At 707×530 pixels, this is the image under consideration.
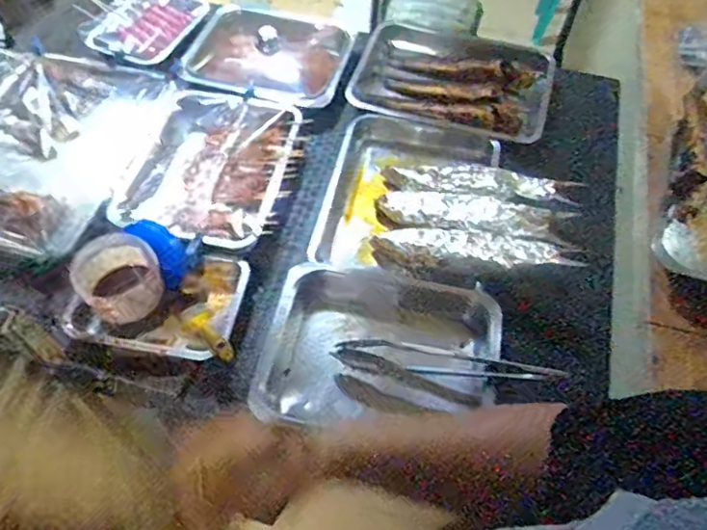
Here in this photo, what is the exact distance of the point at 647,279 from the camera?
876mm

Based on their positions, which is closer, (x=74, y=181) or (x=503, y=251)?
(x=503, y=251)

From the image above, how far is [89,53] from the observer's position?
1.263 m

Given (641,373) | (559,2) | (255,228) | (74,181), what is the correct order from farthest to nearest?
(559,2) > (74,181) > (255,228) > (641,373)

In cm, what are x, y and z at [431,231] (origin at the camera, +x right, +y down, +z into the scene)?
(13.0, -5.6, 98.9)

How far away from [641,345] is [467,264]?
0.906ft

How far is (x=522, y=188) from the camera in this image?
102.7 centimetres

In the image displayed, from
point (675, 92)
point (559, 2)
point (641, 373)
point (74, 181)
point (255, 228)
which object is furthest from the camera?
point (559, 2)

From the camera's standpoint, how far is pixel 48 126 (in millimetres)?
1178

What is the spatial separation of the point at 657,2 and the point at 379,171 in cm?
129.2

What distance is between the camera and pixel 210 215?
3.273 feet

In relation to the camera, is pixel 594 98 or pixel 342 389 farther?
pixel 594 98

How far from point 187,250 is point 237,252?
79mm

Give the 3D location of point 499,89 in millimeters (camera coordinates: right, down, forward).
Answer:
(296, -356, 1200)

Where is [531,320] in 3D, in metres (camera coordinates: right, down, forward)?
(0.273, 0.085, 0.909)

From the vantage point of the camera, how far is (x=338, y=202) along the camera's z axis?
1123 millimetres

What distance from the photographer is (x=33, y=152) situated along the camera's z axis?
1143 mm

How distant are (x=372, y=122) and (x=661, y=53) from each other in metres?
0.590

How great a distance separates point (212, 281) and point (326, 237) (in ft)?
0.741

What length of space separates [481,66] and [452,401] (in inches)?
29.01

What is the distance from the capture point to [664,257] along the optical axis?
2.901 feet

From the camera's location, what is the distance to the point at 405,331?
93.7cm
